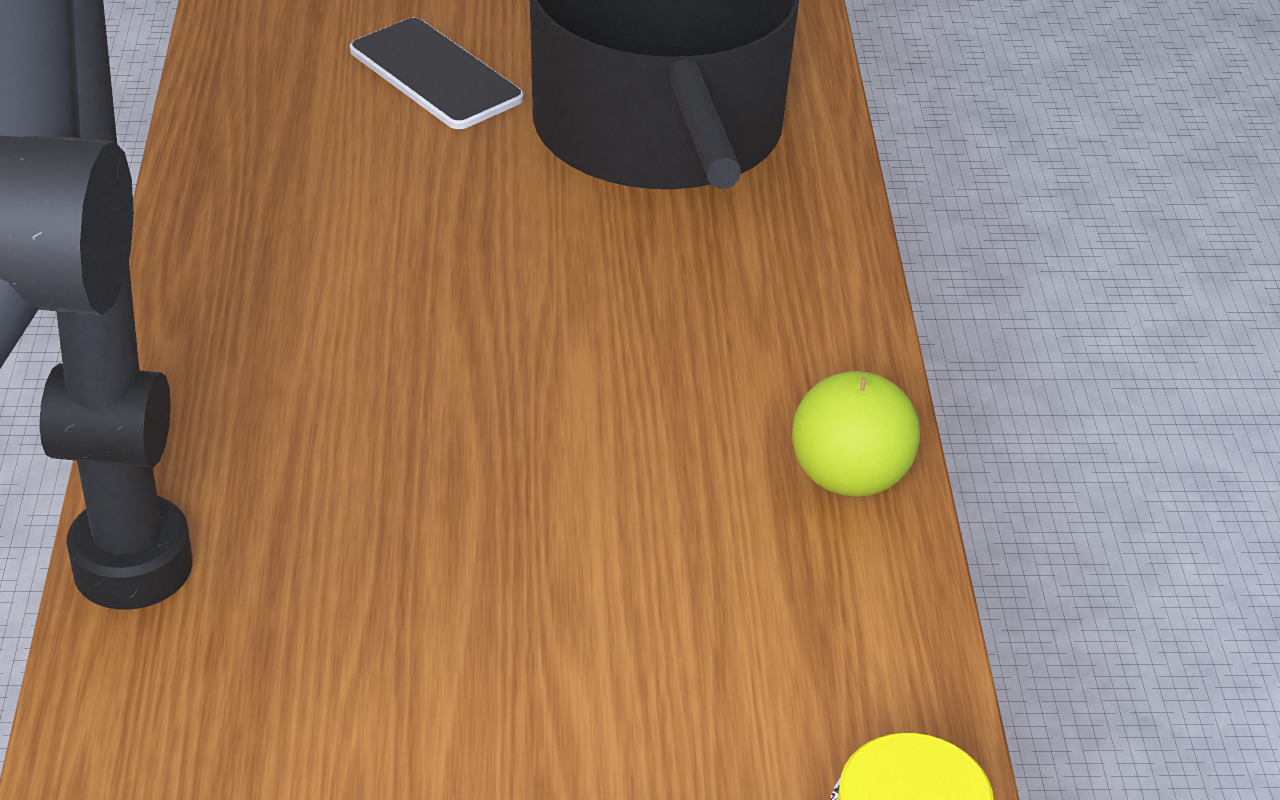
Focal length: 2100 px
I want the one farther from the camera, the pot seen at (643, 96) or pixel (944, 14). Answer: Pixel (944, 14).
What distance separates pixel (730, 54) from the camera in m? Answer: 1.48m.
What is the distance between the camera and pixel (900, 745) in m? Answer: 1.04m.
